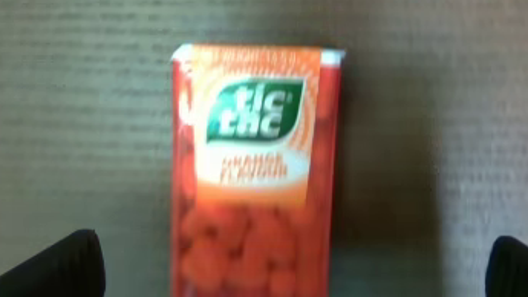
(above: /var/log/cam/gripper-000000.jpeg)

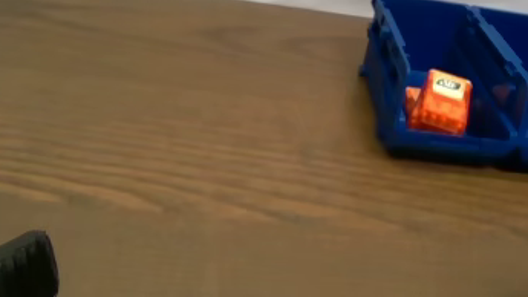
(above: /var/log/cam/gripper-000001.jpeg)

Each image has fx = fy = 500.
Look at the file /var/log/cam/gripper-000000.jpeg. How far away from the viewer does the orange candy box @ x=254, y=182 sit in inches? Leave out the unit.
4.4

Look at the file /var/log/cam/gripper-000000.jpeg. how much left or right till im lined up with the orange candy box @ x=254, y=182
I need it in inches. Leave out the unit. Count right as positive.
-0.3

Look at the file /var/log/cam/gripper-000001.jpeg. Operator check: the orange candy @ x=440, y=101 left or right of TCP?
right

